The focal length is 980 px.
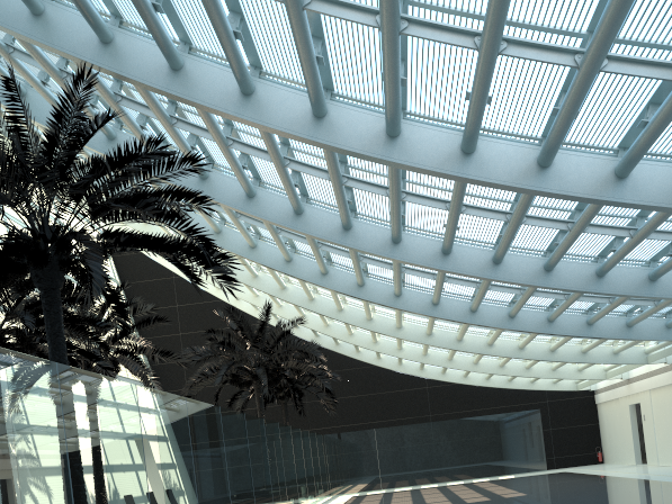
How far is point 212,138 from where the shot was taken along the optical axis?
16277mm

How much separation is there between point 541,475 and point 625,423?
3760mm

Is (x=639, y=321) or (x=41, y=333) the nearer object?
(x=41, y=333)

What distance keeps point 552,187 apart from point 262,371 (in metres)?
18.8

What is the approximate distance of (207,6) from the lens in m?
10.6

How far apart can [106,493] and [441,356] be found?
2679 centimetres

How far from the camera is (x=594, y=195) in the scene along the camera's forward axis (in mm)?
12462

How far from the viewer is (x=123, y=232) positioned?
14.2 metres

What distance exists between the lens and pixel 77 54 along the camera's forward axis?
43.5ft

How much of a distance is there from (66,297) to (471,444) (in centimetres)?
2544

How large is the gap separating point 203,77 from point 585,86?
204 inches

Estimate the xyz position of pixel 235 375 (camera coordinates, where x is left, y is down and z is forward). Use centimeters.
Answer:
(322, 391, 3145)

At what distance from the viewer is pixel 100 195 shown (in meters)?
13.2

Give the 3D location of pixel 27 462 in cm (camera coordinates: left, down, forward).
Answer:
(268, 181, 838)

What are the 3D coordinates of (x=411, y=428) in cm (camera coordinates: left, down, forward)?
(-320, 738, 4110)

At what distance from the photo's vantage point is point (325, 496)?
125 feet

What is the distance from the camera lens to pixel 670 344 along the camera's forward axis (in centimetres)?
2742

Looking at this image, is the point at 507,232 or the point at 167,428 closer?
the point at 167,428

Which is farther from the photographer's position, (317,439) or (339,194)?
(317,439)

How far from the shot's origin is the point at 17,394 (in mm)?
8464

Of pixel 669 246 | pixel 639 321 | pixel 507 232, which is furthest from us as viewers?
pixel 639 321

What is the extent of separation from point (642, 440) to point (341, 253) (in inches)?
983

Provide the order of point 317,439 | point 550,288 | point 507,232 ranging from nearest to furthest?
point 507,232 < point 550,288 < point 317,439
